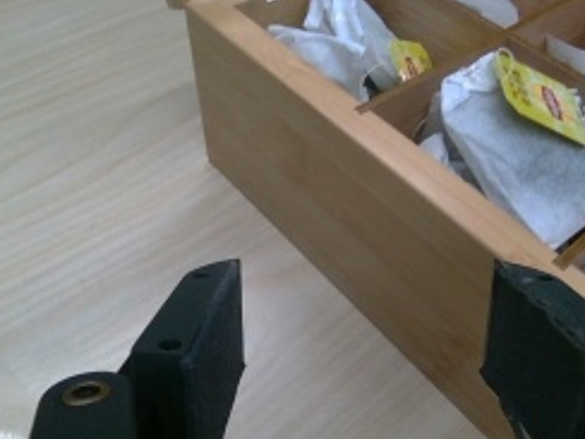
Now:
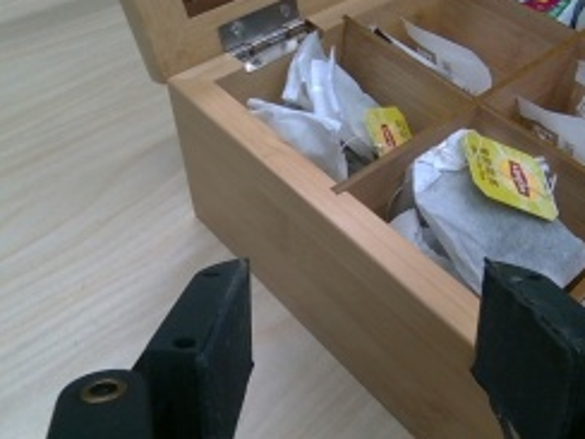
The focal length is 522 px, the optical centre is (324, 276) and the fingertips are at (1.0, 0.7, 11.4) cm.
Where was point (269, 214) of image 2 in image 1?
[288, 143]
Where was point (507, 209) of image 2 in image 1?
[539, 131]
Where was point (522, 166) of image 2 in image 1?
[555, 92]
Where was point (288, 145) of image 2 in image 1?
[310, 67]
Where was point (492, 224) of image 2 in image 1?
[524, 146]
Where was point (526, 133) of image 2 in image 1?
[557, 65]
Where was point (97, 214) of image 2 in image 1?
[109, 156]
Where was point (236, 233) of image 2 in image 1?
[250, 173]
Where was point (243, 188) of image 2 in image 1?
[260, 117]
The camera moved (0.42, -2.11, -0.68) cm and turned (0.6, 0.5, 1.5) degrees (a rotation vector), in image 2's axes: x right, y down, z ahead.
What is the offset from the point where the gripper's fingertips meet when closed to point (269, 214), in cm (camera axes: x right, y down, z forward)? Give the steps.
Match in image 1: (288, 143)
Lens distortion: small
Without the rotation = (288, 143) rotated by (-0.6, -0.5, -1.5) degrees = (280, 150)
Disparity in y = 150 - 214 = -64 px
Pixels from centre = 150 - 276 = -126 px
Depth = (focal length * move down - pixels from centre * move ahead) / disparity = (522 * (-2.11) - (-126) * (-0.68)) / (-64) = (-1101.42 - 85.68) / (-64) = -1187.1 / (-64) = 18.5 cm
Right of the camera = (x - centre x) * depth / focal length = (269 - 324) * 18.5 / 522 = -1.9 cm
Down from the camera = (y - centre y) * depth / focal length = (214 - 276) * 18.5 / 522 = -2.2 cm
From the fingertips = (right, down, depth) - fingertips = (-1.9, -2.2, 18.5) - (1.0, 0.7, 11.4) = (-2.9, -2.9, 7.1) cm
Between the fingers? no
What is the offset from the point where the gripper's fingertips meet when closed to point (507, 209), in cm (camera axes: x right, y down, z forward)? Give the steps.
Match in image 1: (539, 131)
Lens distortion: small
Without the rotation = (539, 131) rotated by (-0.6, -0.5, -1.5) degrees = (529, 132)
Disparity in y = 132 - 209 = -77 px
Pixels from centre = 132 - 276 = -144 px
Depth = (focal length * move down - pixels from centre * move ahead) / disparity = (522 * (-2.11) - (-144) * (-0.68)) / (-77) = (-1101.42 - 97.92) / (-77) = -1199.34 / (-77) = 15.6 cm
Right of the camera = (x - centre x) * depth / focal length = (507 - 324) * 15.6 / 522 = 5.5 cm
Down from the camera = (y - centre y) * depth / focal length = (209 - 276) * 15.6 / 522 = -2.0 cm
From the fingertips = (right, down, depth) - fingertips = (5.5, -2.0, 15.6) - (1.0, 0.7, 11.4) = (4.5, -2.7, 4.2) cm
Between the fingers? no
